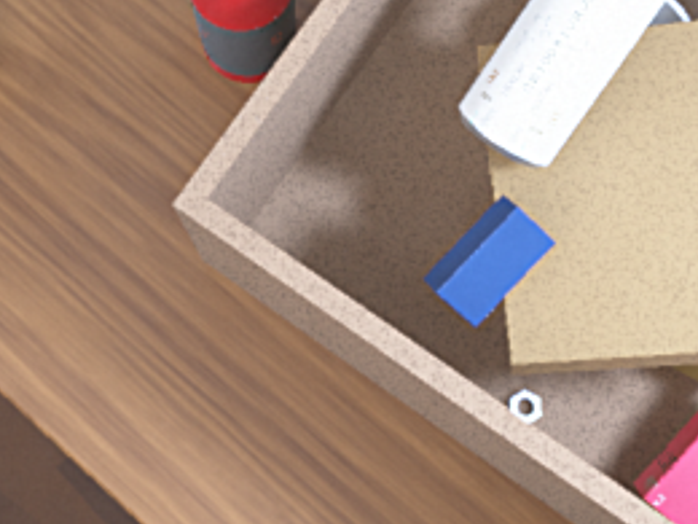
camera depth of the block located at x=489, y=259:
61.9 centimetres.
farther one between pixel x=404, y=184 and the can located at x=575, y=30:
Pixel x=404, y=184.
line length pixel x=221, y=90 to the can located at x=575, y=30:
26.2 centimetres.
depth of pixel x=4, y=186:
76.0 centimetres.
